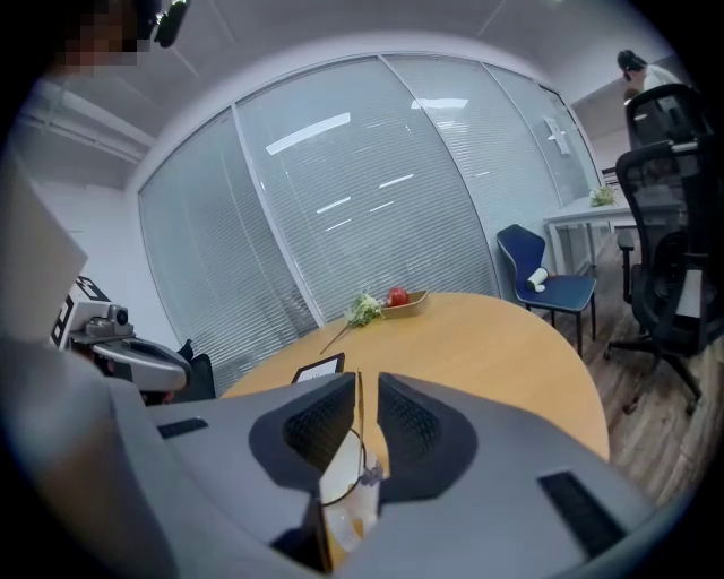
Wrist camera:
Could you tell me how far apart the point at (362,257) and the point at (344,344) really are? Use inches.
18.4 inches.
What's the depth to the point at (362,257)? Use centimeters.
85.6 centimeters.
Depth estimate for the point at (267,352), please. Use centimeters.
91.5 centimeters.
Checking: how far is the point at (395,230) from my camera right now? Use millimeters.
845 millimeters.
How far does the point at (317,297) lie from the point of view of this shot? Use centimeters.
87.6 centimeters.
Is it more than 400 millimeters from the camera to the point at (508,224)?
Yep.
